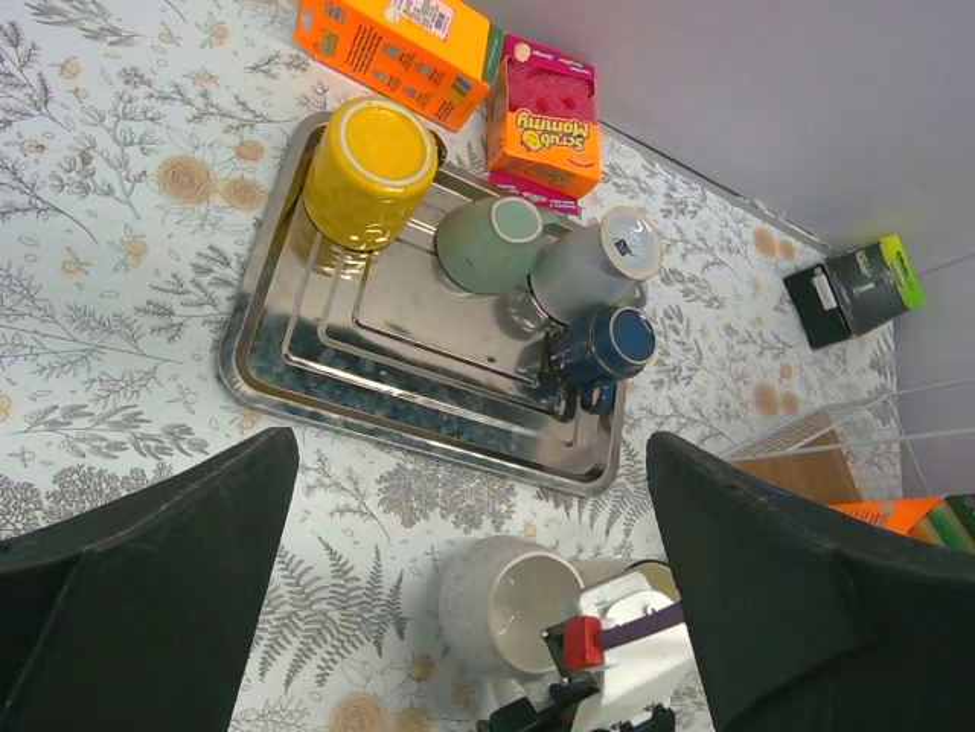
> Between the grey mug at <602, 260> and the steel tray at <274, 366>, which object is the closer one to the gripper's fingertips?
the steel tray
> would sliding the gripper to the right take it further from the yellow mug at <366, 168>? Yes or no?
yes
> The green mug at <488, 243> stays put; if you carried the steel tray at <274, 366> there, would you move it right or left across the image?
right
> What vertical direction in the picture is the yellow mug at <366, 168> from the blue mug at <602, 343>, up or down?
up
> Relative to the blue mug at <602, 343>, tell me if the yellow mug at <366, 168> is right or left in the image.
left
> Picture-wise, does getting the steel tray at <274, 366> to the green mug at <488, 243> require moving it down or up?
up
